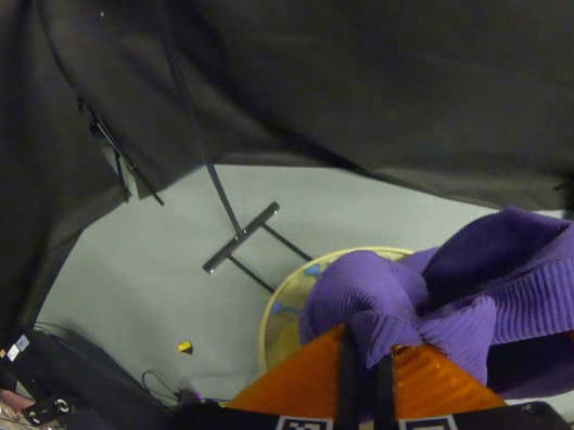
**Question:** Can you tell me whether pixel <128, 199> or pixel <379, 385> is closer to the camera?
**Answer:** pixel <379, 385>

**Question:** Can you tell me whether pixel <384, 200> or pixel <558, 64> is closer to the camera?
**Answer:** pixel <558, 64>

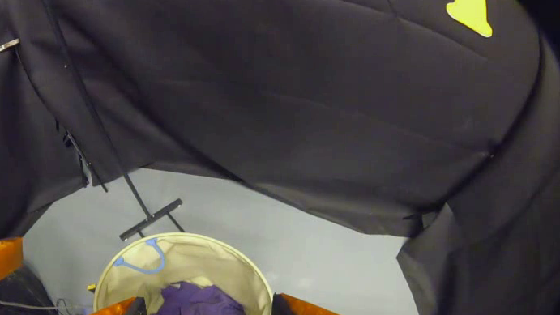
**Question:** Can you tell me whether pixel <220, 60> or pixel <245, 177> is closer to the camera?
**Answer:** pixel <220, 60>

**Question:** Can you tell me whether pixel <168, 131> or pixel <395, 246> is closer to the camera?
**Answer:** pixel <168, 131>

